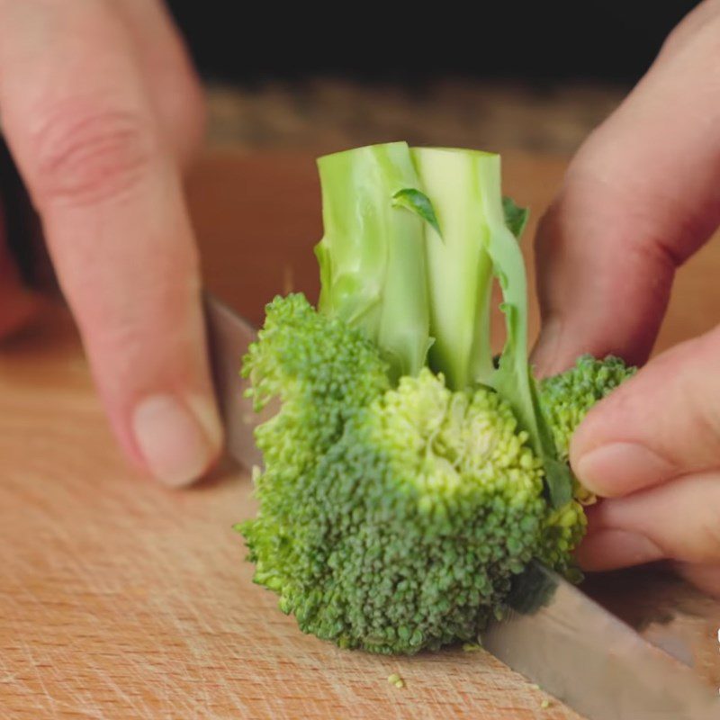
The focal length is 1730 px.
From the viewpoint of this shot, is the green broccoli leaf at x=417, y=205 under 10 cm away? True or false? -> false
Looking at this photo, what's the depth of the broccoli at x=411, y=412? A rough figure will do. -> 24 cm
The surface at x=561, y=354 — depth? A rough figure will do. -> 28 cm
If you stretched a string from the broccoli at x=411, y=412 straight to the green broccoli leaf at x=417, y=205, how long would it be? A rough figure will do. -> 3 cm
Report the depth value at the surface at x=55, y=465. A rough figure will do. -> 32 cm
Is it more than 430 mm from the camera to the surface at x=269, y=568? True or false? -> false
